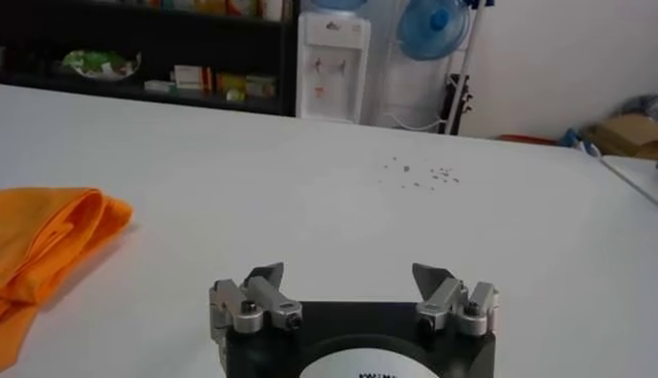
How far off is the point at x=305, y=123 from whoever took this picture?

59.4 centimeters.

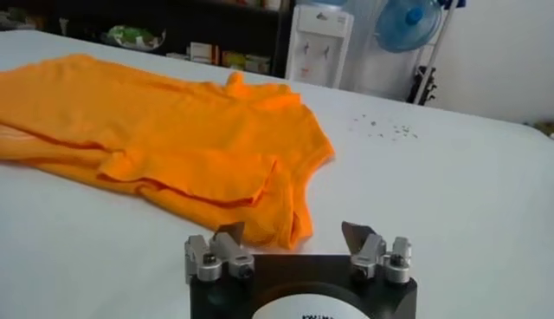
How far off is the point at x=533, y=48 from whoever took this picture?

158.8 centimeters.

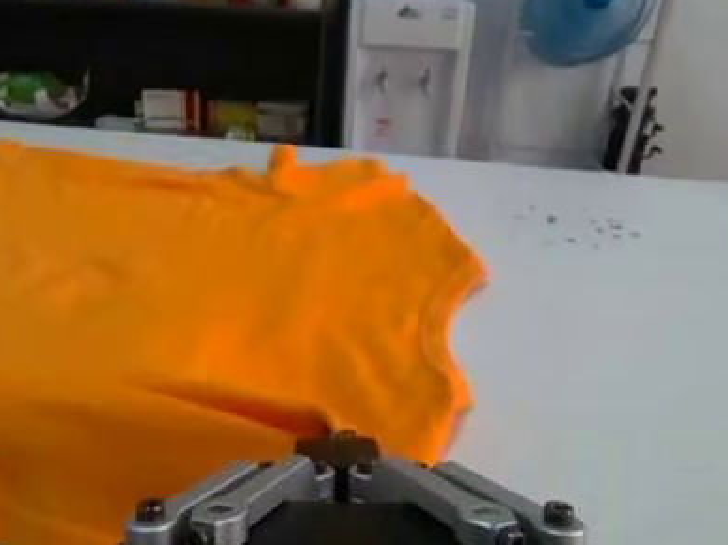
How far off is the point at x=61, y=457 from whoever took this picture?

25.8 centimeters.

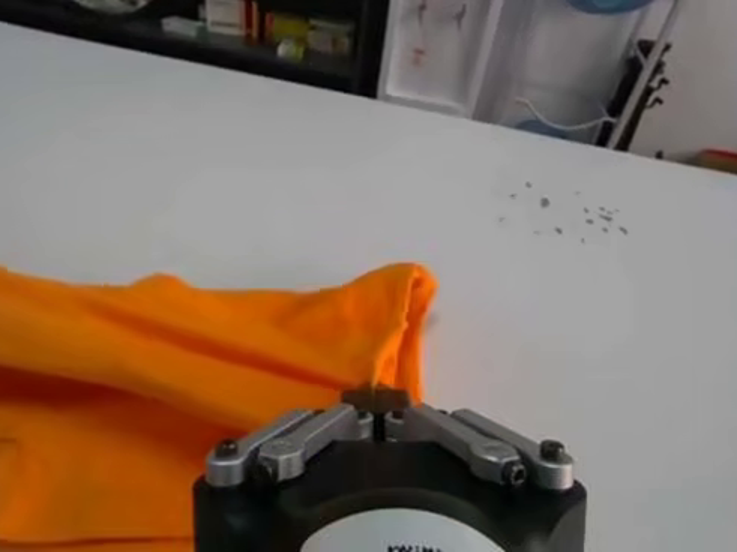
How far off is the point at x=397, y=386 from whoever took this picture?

28.3 centimeters.

